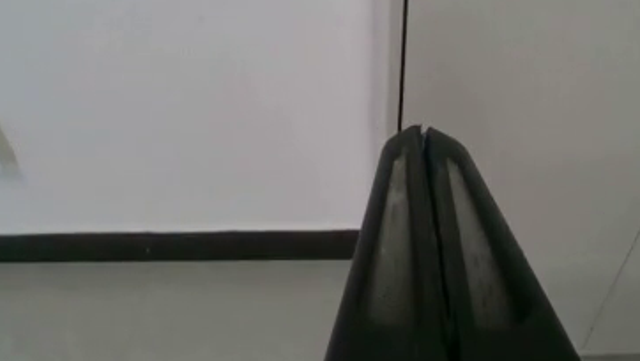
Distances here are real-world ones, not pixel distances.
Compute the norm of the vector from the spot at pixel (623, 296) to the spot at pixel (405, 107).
The spot at pixel (405, 107) lies at a distance from the spot at pixel (623, 296) of about 0.350 meters.
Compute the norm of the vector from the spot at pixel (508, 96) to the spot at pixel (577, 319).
The spot at pixel (577, 319) lies at a distance from the spot at pixel (508, 96) of about 0.326 meters.
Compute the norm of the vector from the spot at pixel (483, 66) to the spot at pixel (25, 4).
The spot at pixel (25, 4) lies at a distance from the spot at pixel (483, 66) of about 0.506 meters.
